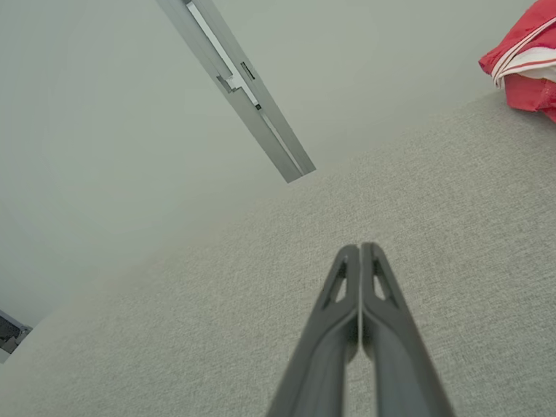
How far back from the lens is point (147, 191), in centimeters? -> 92.1 cm
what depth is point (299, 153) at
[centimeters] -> 82.1 cm
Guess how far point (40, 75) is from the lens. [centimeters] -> 79.4 cm
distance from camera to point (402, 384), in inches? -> 2.3 in
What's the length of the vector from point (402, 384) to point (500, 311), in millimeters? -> 161 mm
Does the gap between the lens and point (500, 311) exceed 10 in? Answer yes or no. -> No
